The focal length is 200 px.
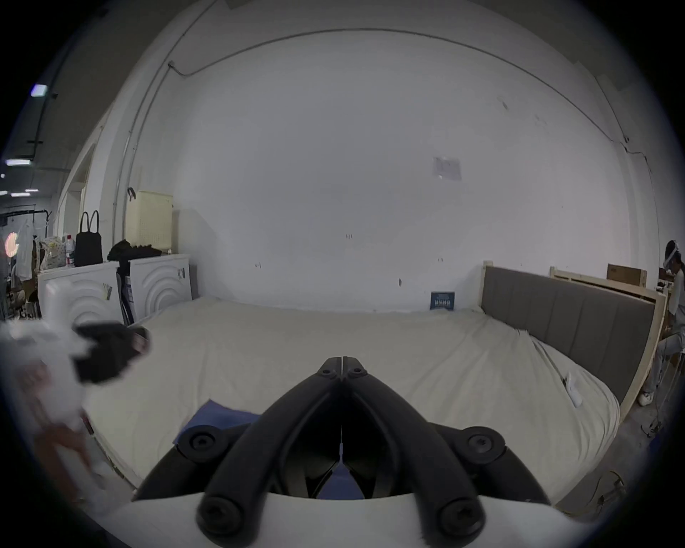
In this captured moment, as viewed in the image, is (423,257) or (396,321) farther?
(423,257)

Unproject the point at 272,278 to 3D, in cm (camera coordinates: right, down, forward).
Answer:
(-49.7, 3.1, 137.3)

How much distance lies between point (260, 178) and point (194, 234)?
2.497 ft

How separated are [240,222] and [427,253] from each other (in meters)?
1.338

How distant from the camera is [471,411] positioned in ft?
1.213

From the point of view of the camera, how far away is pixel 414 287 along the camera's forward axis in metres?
1.289

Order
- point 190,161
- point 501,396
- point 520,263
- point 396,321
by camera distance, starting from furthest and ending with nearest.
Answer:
1. point 190,161
2. point 520,263
3. point 396,321
4. point 501,396

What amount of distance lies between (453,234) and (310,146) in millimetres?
1160

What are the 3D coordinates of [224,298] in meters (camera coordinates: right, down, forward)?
(-0.946, 0.192, 1.437)

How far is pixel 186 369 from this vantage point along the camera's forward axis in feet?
1.606

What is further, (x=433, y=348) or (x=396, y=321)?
(x=396, y=321)

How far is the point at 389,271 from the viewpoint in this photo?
4.241ft

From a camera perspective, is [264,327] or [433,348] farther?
[264,327]

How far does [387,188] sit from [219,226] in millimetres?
1275

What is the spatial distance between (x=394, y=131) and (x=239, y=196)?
121.8 centimetres

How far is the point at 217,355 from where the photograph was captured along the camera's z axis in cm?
61.2

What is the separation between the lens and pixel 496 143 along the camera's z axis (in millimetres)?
1074

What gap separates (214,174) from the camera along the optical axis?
52.14 inches

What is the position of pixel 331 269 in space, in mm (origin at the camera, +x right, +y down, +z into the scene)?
(-69, -29, 1324)

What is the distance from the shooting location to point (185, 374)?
1.527ft

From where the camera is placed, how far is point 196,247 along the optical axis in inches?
55.80

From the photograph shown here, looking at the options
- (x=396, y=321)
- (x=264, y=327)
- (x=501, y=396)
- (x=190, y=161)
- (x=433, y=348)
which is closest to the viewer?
(x=501, y=396)

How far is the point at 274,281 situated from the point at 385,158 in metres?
1.138
